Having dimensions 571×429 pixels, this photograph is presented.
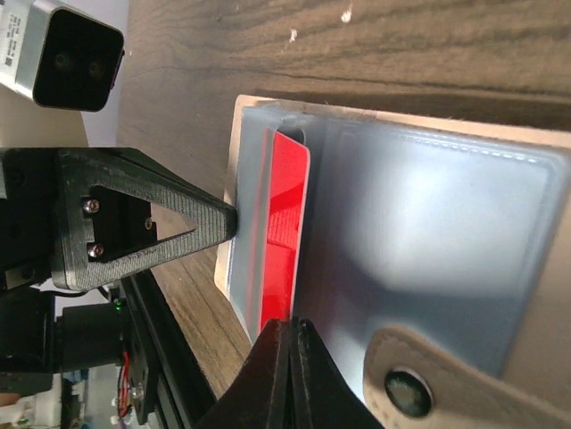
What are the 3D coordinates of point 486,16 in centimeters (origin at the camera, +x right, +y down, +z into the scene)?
(4.9, -4.7, 8.3)

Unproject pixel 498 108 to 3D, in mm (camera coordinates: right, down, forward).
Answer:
(50, -25, 80)

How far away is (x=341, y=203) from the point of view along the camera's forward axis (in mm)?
114

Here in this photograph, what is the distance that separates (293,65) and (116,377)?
16.39 inches

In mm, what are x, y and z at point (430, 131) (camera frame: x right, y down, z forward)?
(38, -21, 90)

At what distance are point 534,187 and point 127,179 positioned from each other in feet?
0.48

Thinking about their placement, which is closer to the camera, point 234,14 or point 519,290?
point 519,290

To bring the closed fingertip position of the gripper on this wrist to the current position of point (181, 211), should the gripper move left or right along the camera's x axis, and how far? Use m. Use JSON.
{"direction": "left", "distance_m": 0.048}

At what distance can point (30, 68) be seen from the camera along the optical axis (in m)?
0.14

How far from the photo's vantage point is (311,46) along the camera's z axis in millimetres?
138

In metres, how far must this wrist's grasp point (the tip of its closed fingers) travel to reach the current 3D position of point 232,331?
0.10

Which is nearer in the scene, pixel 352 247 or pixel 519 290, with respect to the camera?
pixel 519 290

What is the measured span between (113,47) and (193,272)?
0.14m

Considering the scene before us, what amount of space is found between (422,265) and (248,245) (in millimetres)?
76

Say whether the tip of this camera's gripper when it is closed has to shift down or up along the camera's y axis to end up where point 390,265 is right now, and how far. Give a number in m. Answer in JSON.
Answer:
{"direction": "up", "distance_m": 0.020}

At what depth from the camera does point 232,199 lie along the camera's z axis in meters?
0.17

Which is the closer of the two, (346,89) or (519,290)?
(519,290)

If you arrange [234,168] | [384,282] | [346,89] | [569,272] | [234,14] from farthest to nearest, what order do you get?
[234,14] → [234,168] → [346,89] → [384,282] → [569,272]

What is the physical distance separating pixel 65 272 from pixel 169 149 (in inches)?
6.14

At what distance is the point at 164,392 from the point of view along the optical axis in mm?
280

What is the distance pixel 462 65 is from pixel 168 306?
274 mm

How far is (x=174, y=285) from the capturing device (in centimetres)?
27.1

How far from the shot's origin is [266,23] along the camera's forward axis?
168mm

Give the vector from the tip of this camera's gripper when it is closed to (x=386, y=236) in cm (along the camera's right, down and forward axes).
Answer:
(2.7, -2.8, 0.3)

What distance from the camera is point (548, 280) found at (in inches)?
2.78

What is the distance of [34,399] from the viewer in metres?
1.09

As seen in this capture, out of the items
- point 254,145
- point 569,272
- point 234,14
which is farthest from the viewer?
point 234,14
